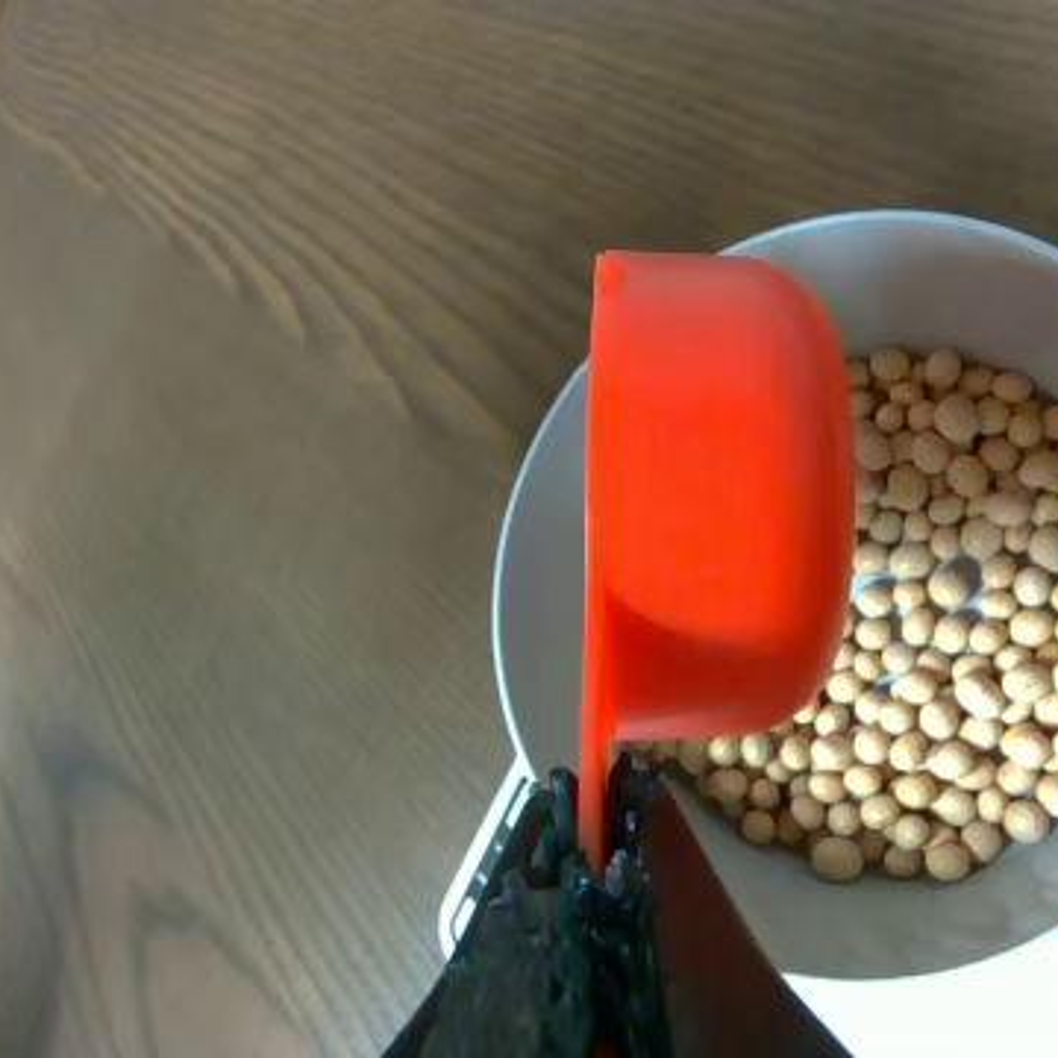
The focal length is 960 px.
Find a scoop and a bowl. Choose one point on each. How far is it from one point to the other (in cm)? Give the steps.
Scoop: pixel (721, 489), depth ≈ 10.0 cm
Bowl: pixel (930, 280), depth ≈ 15.9 cm
Gap in the image plane ≈ 5.7 cm
Depth gap = 15.9 - 10.0 = 5.9 cm
Distance = √(gap in the image plane² + depth gap²) = √(5.7² + 5.9²) = 8.2 cm
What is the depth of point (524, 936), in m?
0.071
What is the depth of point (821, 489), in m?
0.102
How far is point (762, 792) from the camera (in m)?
0.175
